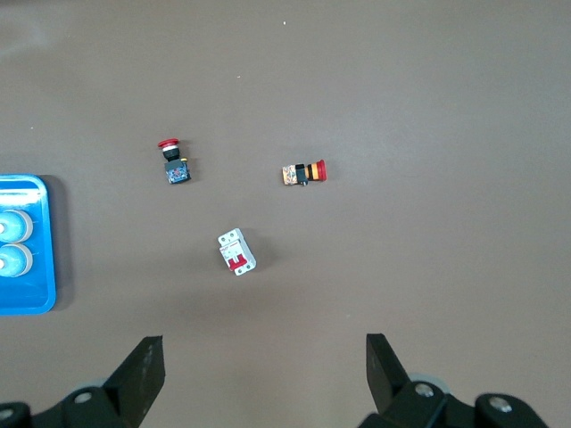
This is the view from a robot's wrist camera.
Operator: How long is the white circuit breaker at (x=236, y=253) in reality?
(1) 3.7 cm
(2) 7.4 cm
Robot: (2) 7.4 cm
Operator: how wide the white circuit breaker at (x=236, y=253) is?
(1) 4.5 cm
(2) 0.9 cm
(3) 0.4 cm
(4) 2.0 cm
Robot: (1) 4.5 cm
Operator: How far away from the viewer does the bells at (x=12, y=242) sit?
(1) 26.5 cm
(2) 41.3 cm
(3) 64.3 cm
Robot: (3) 64.3 cm
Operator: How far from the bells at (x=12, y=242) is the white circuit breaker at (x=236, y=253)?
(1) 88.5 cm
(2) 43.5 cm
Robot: (2) 43.5 cm
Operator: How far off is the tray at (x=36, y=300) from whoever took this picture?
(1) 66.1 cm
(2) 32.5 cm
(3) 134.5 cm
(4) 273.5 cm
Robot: (1) 66.1 cm
